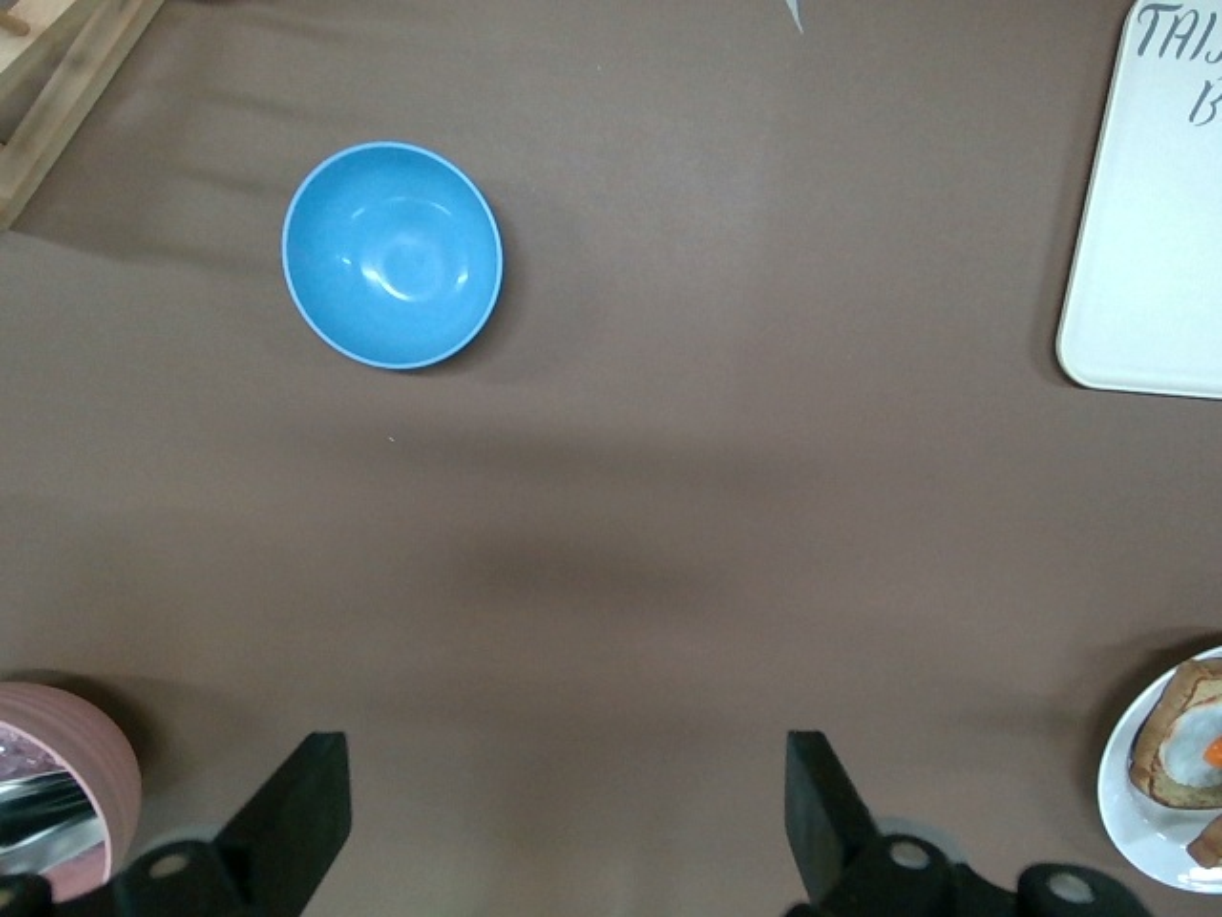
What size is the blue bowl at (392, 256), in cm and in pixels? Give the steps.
Physical span ≈ 13.5 cm
Opposite edges: (310, 174), (472, 336)
Span in pixels = √((472 − 310)² + (336 − 174)²) = 229 px
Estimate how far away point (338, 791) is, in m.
0.147
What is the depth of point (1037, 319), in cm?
52.0
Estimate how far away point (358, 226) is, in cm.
48.1
